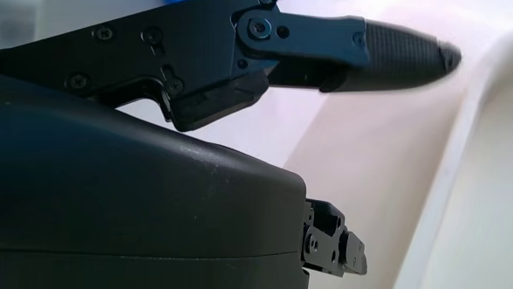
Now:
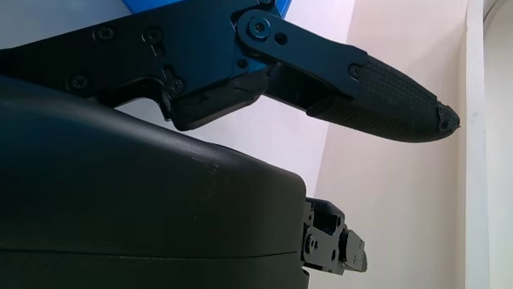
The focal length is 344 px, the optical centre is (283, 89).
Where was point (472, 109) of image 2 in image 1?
[442, 165]
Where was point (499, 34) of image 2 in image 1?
[498, 112]
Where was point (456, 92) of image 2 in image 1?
[438, 149]
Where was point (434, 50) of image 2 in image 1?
[431, 104]
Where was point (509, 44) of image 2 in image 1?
[505, 124]
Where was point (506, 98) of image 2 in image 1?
[483, 171]
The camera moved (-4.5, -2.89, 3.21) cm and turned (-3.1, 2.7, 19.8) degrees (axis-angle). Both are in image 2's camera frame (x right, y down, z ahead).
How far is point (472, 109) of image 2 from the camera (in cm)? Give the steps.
Same point in image 1: (442, 165)
Lens distortion: small
Corrected for the turn = (442, 165) rotated by (3.1, -2.7, -19.8) degrees = (435, 91)
Shift in x = 435 - 472 = -37 px
Pixels from centre = 435 - 283 = 152 px
Depth = (focal length * move right - pixels from centre * move ahead) / shift = (344 * (-4.5) - 152 * 3.21) / (-37) = (-1548 - 487.92) / (-37) = -2035.92 / (-37) = 55.0 cm
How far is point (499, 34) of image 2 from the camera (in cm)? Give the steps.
Same point in image 1: (498, 112)
Lens distortion: small
Corrected for the turn = (498, 112) rotated by (3.1, -2.7, -19.8) degrees = (469, 24)
Shift in x = 469 - 499 = -30 px
Pixels from centre = 469 - 283 = 186 px
Depth = (focal length * move right - pixels from centre * move ahead) / shift = (344 * (-4.5) - 186 * 3.21) / (-30) = (-1548 - 597.06) / (-30) = -2145.06 / (-30) = 71.5 cm
